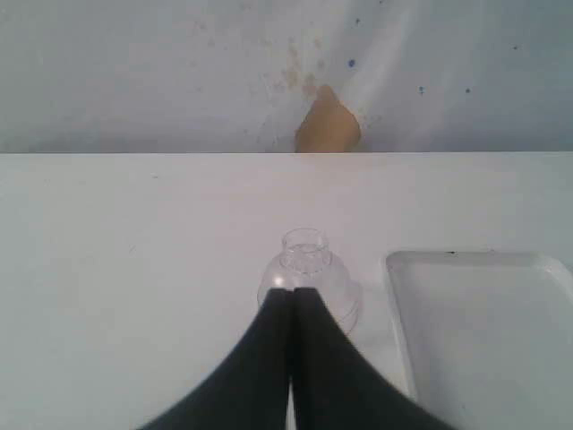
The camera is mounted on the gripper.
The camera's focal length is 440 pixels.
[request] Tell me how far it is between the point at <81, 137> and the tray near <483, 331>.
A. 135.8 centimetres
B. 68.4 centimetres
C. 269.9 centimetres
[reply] B. 68.4 centimetres
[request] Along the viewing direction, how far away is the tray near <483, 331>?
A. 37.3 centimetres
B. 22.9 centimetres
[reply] A. 37.3 centimetres
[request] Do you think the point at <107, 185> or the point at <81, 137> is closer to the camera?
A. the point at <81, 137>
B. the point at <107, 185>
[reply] B. the point at <107, 185>
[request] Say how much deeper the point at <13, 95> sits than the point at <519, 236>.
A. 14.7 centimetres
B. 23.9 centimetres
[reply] B. 23.9 centimetres
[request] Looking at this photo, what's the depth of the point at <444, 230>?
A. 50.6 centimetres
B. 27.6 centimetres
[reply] A. 50.6 centimetres
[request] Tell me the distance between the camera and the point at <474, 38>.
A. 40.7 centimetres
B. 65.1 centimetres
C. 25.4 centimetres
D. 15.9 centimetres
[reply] B. 65.1 centimetres
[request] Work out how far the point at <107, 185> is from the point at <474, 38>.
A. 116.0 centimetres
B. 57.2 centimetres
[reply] B. 57.2 centimetres
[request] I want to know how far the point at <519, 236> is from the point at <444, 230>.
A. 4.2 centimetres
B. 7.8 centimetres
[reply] B. 7.8 centimetres
